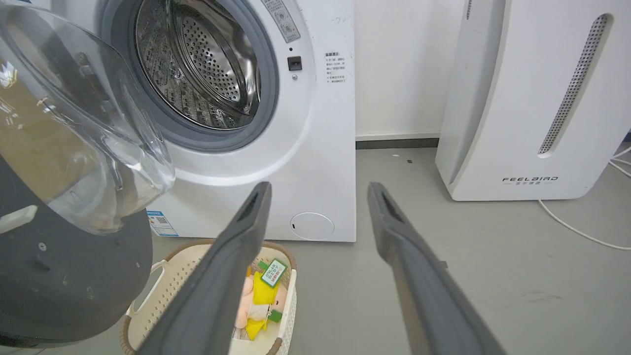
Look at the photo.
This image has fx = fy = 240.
Comparing the spot at <516, 234> with the spot at <147, 33>, the nearer to the camera is the spot at <147, 33>.
Comparing the spot at <196, 172> with the spot at <390, 332>, the nearer to the camera is the spot at <390, 332>.
Comparing the spot at <350, 188> with the spot at <531, 234>, the nearer to the camera is the spot at <350, 188>.
The camera sees the spot at <340, 318> at a depth of 528 millimeters.
The distance of the spot at <350, 188> from the spot at <340, 318> is about 287 millimeters.
The vector from the spot at <147, 33> to the spot at <516, 234> has a length of 1040 millimeters.
